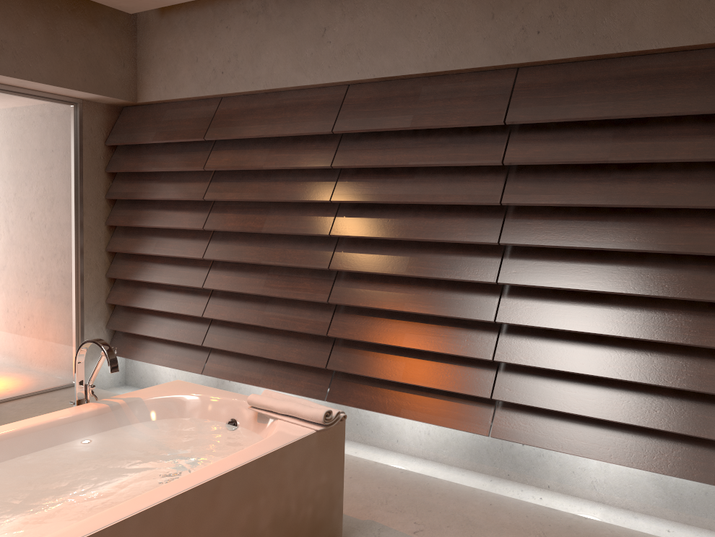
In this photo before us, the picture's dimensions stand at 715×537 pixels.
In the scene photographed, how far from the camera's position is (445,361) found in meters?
3.32

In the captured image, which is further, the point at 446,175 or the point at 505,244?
the point at 446,175

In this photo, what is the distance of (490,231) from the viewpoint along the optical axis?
10.2ft

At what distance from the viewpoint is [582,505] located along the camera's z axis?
3013 millimetres

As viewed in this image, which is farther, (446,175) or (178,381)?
(446,175)

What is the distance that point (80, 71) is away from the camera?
13.4ft

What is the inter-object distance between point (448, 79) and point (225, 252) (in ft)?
5.66

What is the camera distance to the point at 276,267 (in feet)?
12.8

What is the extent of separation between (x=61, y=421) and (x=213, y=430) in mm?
540

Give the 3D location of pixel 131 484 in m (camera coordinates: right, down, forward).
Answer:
(-0.69, 0.66, 1.95)

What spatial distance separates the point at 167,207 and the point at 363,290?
166cm

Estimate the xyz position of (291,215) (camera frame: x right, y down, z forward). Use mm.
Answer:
(-390, -311, 3783)

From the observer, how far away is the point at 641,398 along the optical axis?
2814mm

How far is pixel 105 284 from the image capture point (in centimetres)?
466

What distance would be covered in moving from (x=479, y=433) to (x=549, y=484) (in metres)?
0.43

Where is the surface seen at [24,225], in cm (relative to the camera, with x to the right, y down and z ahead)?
(-216, -28, 415)

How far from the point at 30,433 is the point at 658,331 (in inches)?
97.6

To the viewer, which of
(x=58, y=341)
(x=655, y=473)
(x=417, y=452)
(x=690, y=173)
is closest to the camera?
(x=690, y=173)

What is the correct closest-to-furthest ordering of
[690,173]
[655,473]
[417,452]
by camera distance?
[690,173], [655,473], [417,452]

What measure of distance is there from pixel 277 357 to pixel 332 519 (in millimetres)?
1565

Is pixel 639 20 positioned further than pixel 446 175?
No

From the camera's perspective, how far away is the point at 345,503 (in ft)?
9.20

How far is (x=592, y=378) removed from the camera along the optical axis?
9.68ft
